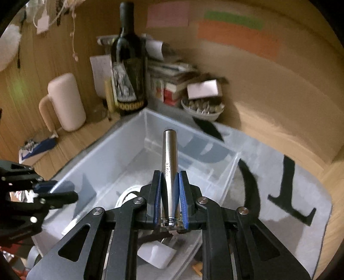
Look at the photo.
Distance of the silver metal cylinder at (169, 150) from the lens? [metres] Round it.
I'd estimate 0.12m.

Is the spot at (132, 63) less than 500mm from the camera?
yes

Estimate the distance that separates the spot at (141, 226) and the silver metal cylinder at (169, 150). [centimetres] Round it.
Close to 7cm.

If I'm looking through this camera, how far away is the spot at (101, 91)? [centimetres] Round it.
I'd say 37cm.

